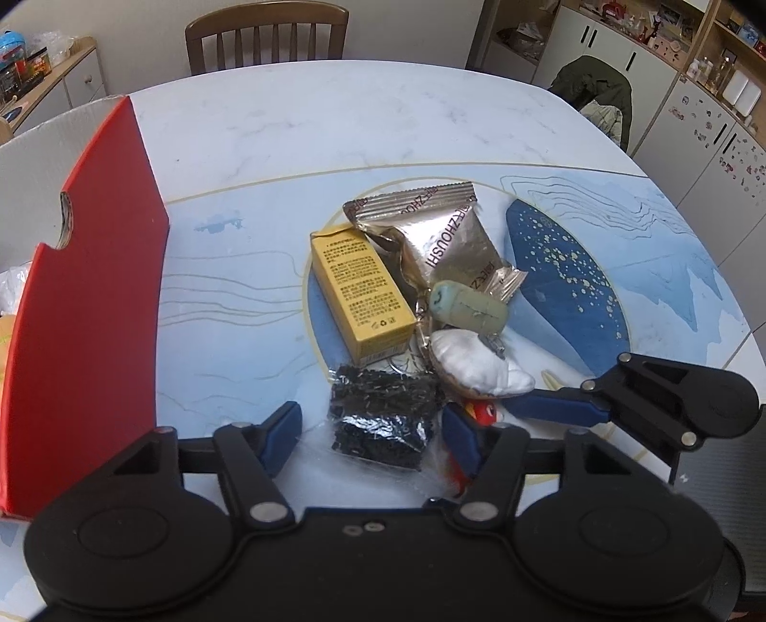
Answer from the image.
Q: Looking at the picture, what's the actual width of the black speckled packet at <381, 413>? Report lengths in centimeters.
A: roughly 5 cm
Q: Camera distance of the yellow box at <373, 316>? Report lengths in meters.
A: roughly 0.16 m
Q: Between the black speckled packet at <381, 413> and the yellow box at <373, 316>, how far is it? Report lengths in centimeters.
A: roughly 5 cm
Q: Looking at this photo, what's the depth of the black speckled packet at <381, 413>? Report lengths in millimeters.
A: roughly 145 mm
